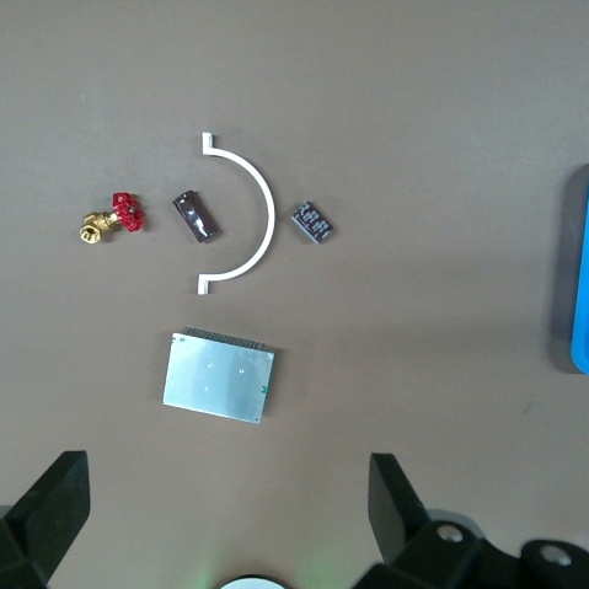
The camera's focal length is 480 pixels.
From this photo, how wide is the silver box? 0.128 m
